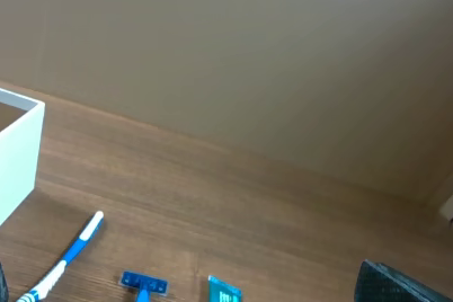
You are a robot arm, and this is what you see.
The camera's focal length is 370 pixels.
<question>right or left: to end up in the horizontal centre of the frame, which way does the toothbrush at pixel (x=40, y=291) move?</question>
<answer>right</answer>
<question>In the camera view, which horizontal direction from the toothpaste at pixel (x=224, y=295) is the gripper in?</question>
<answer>left</answer>
